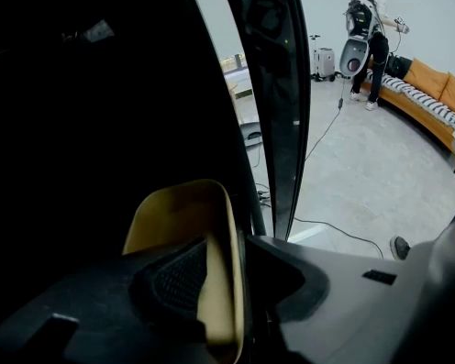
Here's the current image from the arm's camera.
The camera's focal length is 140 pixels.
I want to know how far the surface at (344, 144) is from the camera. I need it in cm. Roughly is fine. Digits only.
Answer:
92
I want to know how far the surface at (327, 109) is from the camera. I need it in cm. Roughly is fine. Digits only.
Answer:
124
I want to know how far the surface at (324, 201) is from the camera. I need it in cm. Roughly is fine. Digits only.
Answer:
76
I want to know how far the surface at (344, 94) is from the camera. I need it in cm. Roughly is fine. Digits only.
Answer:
133
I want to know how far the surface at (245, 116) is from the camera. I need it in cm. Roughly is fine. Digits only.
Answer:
158
